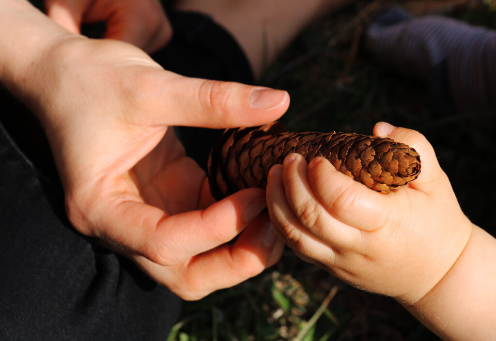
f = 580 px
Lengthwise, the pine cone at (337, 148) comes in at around 9 cm.
